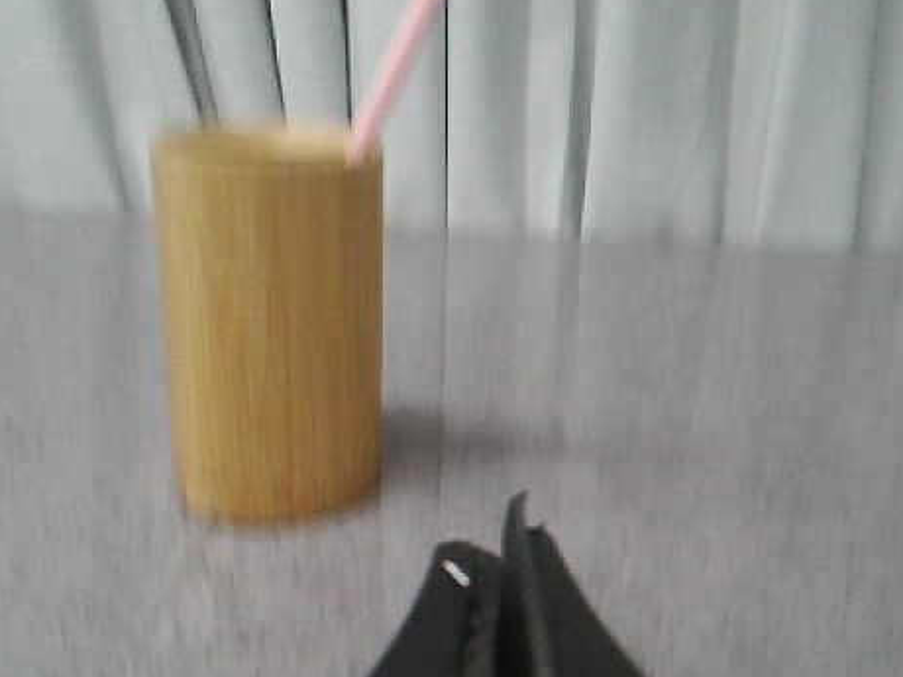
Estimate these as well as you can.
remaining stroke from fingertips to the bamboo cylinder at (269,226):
215 mm
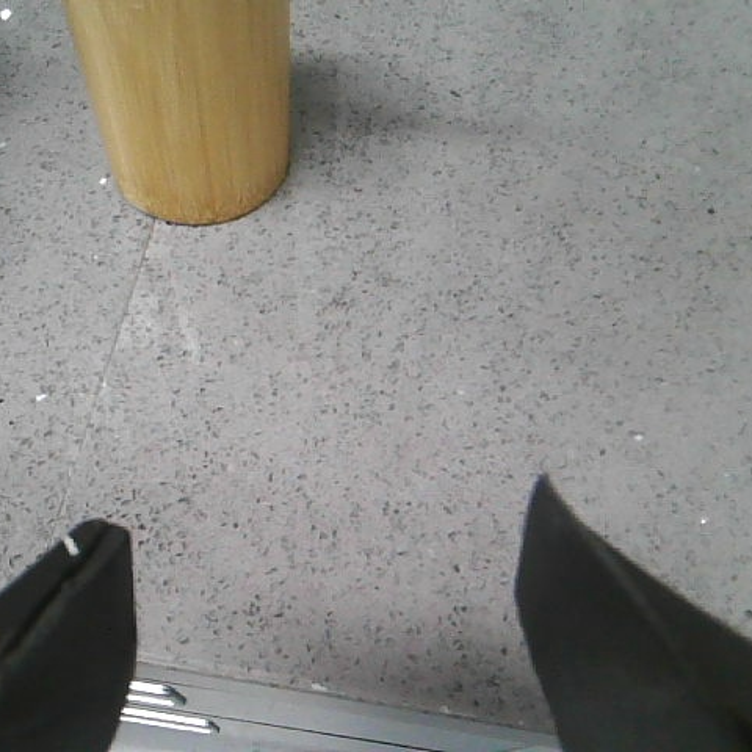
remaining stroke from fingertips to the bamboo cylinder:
186 mm
